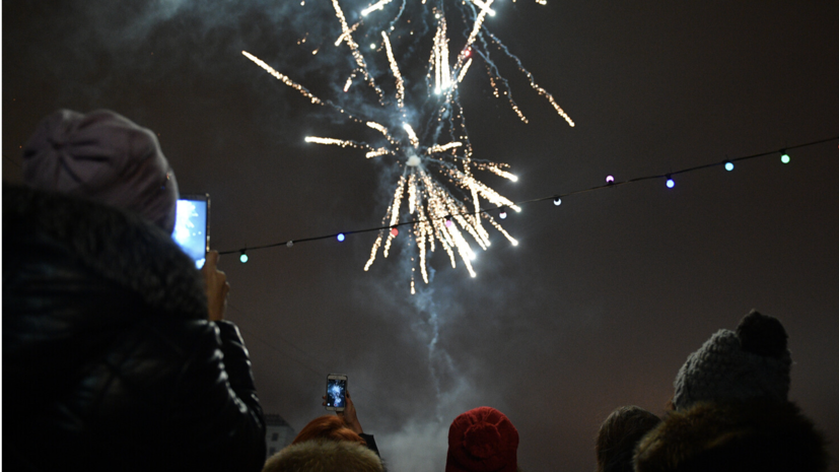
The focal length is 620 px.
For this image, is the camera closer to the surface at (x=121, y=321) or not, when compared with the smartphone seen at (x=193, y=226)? Yes
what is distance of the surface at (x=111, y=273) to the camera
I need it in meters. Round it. Around 0.66 m
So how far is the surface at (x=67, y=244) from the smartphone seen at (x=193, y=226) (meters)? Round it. Around 0.44 m
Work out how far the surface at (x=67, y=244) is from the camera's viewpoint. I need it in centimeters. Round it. Around 65 cm
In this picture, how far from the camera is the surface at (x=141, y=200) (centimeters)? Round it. Around 77 cm
